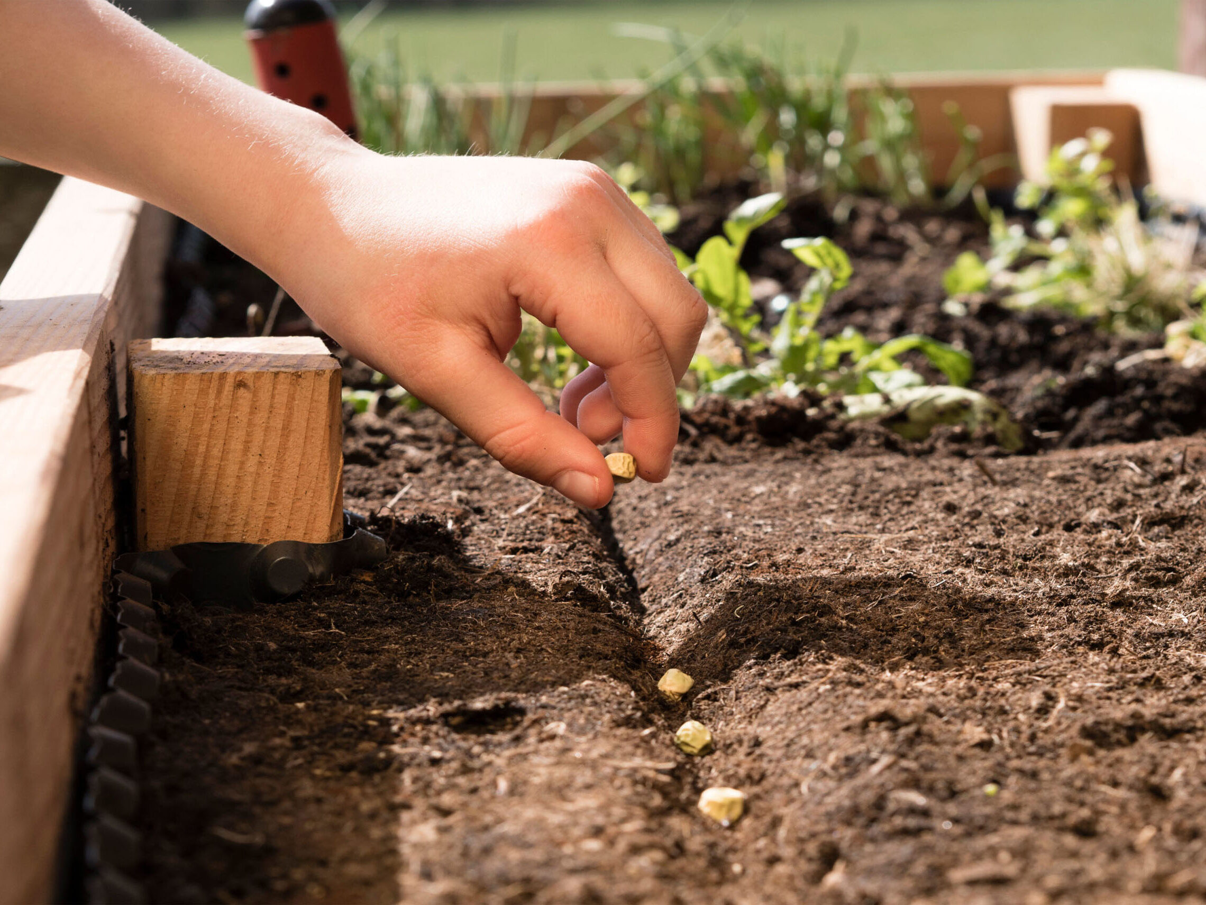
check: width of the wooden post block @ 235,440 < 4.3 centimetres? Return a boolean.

False

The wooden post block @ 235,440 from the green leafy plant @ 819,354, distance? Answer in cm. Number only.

29

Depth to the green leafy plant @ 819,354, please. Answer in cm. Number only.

67

